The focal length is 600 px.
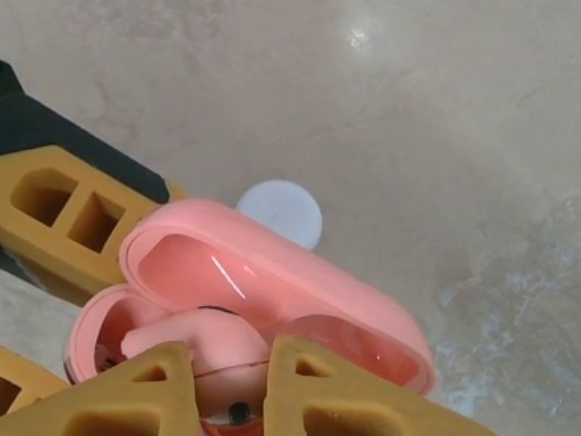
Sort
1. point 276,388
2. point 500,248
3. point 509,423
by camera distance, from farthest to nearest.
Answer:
point 500,248 → point 509,423 → point 276,388

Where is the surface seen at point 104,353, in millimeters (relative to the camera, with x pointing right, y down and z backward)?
(-33, 24, -106)

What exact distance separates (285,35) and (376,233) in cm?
15.5

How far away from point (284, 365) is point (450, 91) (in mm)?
338

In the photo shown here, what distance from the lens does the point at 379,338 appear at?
10.4cm

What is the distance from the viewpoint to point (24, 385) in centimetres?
10.2

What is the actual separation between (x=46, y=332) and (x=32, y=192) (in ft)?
0.779

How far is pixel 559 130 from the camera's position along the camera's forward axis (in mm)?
379

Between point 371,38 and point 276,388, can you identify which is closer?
point 276,388

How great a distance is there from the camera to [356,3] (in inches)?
16.47

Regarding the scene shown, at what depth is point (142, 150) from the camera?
1.212 feet

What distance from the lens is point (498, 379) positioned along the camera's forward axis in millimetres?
321

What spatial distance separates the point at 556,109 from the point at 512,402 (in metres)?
0.182

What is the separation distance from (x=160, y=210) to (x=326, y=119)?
29.2cm

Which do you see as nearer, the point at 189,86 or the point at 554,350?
the point at 554,350

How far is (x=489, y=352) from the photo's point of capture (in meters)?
0.326

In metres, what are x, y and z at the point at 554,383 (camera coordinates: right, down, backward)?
(0.131, 0.082, -0.321)

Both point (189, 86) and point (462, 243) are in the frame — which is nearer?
point (462, 243)

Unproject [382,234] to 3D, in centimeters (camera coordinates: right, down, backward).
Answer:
(5.2, 0.9, -35.1)

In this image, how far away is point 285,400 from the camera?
0.247 ft

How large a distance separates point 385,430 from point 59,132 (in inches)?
3.22

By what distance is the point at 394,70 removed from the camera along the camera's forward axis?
39.6 cm

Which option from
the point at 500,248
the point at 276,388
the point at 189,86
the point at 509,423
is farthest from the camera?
the point at 189,86
